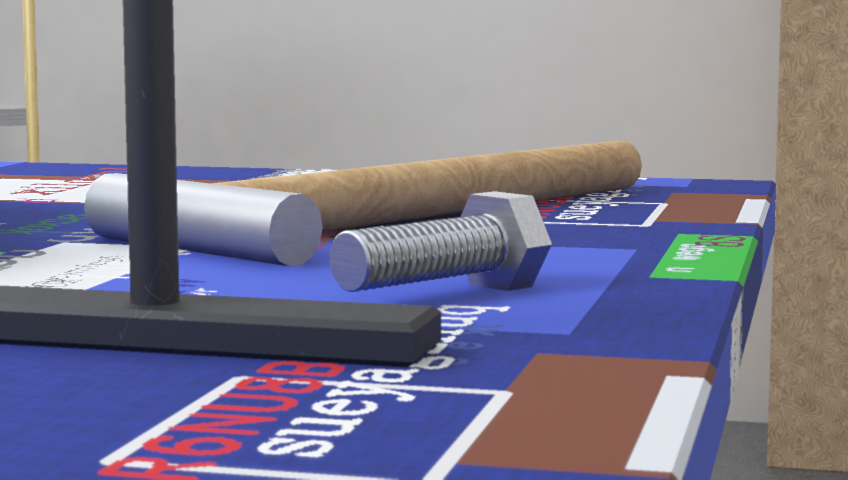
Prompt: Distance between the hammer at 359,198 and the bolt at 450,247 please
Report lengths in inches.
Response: 6.3 inches

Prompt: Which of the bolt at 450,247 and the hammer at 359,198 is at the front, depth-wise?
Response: The bolt

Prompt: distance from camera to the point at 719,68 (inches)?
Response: 111.5 inches

